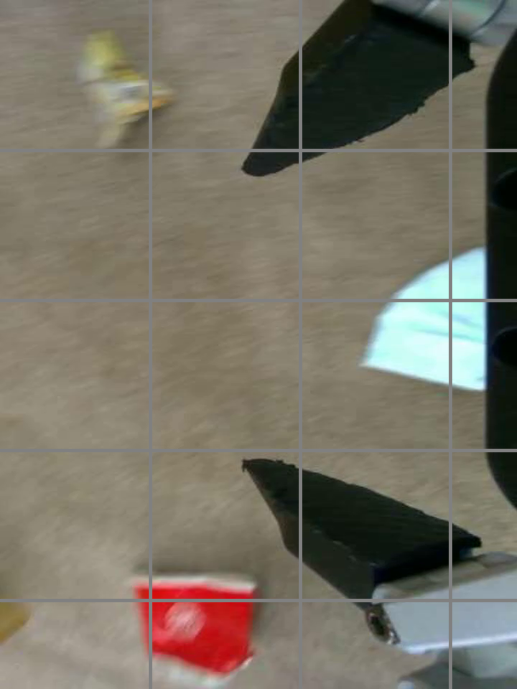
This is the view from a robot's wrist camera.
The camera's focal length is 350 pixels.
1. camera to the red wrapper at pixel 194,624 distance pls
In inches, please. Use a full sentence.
From the lens, the red wrapper at pixel 194,624 is about 16.6 inches away.
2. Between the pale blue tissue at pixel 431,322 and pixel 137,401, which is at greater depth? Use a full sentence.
Checking the pale blue tissue at pixel 431,322 against pixel 137,401, the farther from the camera turns out to be pixel 137,401.
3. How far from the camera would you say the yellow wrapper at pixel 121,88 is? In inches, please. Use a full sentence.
The scene depth at the yellow wrapper at pixel 121,88 is 14.4 inches.
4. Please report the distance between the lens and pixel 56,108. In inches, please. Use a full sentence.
The camera is separated from pixel 56,108 by 15.6 inches.
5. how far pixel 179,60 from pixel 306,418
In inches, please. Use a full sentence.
The estimated distance from pixel 306,418 to pixel 179,60 is 14.8 inches.
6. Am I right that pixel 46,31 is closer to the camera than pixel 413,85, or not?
nope
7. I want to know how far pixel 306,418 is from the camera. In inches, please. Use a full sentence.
Looking through the camera, pixel 306,418 is about 14.2 inches away.
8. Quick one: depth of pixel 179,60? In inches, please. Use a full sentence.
Measured from the camera, pixel 179,60 is 13.8 inches away.
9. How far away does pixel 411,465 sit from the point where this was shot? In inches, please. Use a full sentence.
The camera sees pixel 411,465 at a depth of 13.3 inches.
